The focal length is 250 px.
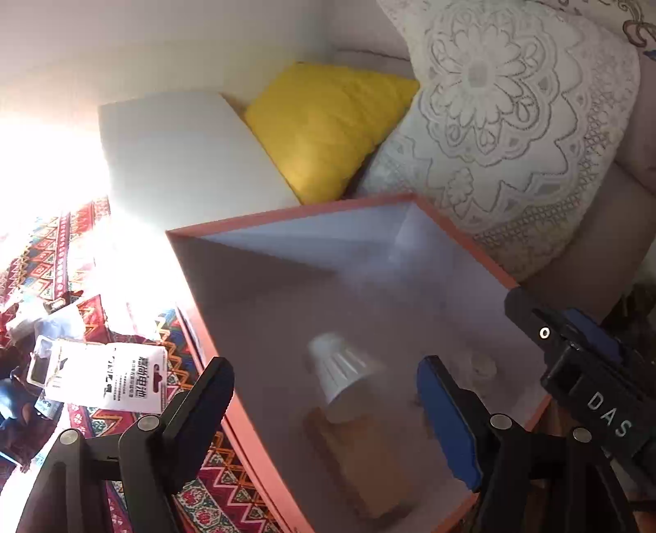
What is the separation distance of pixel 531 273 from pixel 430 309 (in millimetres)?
256

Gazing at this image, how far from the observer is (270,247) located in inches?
12.31

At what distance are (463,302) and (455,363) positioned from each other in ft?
0.316

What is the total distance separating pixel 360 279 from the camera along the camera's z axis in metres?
0.431

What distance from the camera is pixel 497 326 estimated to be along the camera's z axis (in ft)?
1.029

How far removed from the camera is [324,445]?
22.5 cm

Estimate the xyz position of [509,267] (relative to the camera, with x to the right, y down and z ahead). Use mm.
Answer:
(379, -5, 442)

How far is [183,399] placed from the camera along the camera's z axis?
7.7 cm

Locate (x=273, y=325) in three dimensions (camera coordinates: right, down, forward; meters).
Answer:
(-0.070, 0.074, 0.330)

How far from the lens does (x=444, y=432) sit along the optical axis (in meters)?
0.076

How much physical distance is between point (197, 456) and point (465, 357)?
37.4cm

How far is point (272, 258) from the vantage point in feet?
1.073

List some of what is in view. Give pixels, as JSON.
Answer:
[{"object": "lace pillow", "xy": [500, 135]}, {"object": "white box", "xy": [181, 156]}, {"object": "carded battery pack", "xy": [103, 377]}, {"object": "open orange box", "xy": [287, 213]}, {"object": "yellow cushion", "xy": [328, 123]}, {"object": "patterned cloth", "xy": [49, 254]}]

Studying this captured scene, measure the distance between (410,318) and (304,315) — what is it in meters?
0.167

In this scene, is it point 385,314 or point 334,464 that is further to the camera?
point 385,314

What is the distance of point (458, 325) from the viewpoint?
0.380 meters

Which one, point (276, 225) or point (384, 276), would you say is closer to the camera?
point (276, 225)
